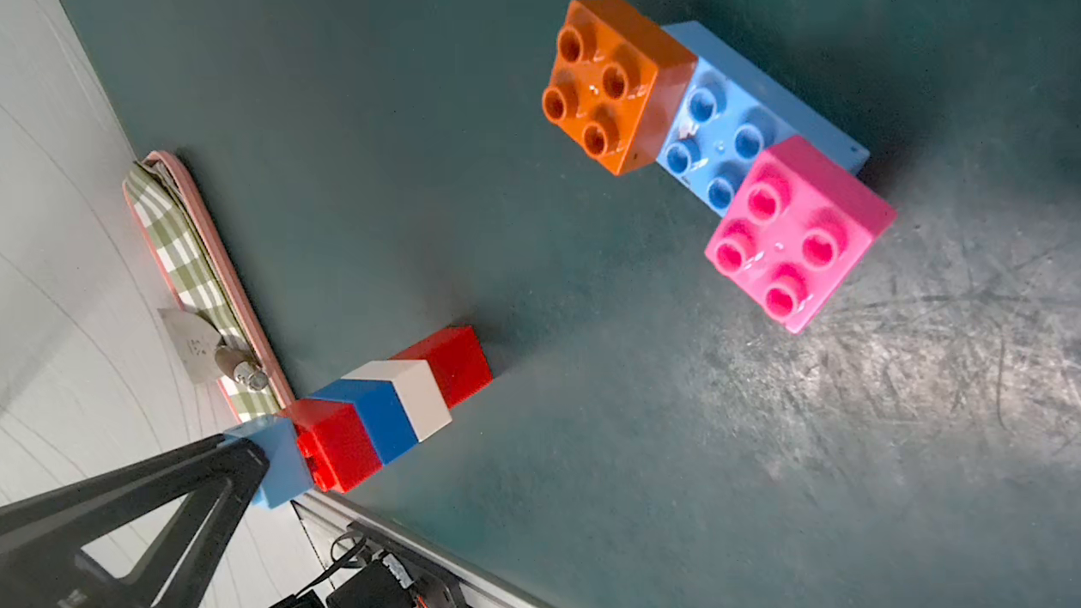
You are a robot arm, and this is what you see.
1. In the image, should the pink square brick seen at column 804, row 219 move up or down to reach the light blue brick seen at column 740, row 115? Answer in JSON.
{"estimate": "up"}
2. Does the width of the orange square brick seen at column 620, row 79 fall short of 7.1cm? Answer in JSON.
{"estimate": true}
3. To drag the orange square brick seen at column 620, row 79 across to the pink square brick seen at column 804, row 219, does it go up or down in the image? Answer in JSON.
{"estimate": "down"}
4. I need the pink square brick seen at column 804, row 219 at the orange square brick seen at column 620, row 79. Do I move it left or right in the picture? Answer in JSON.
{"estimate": "left"}
